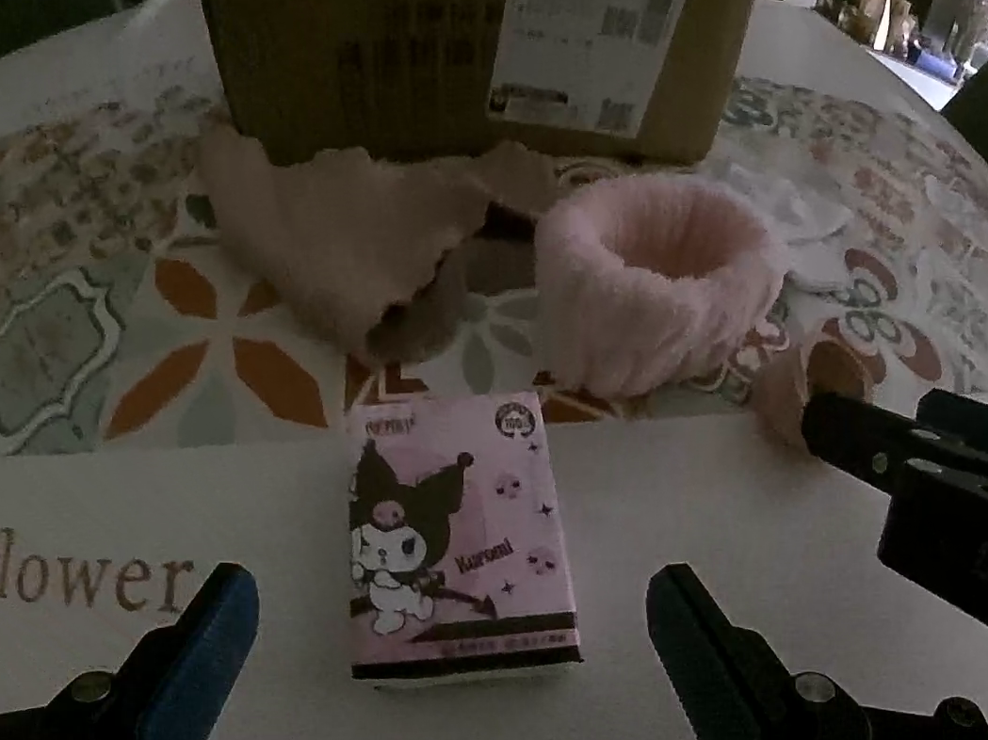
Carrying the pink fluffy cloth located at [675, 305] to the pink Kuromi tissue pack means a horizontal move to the left in the frame.
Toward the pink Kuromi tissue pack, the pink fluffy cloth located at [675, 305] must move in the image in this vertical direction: down.
